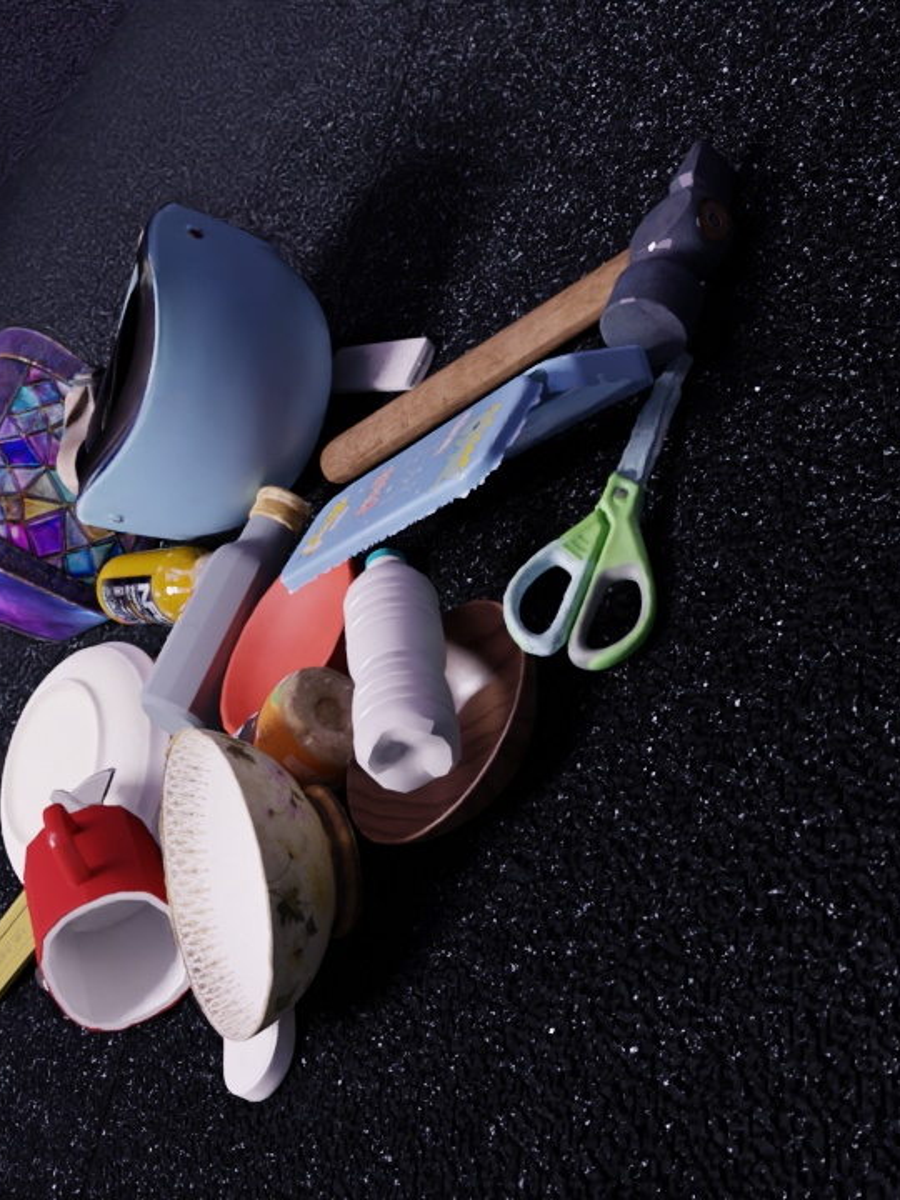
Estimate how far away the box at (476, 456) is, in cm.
73.8
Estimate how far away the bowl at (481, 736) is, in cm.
68.3
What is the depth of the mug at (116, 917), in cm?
83.8
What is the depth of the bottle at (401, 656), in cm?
68.0
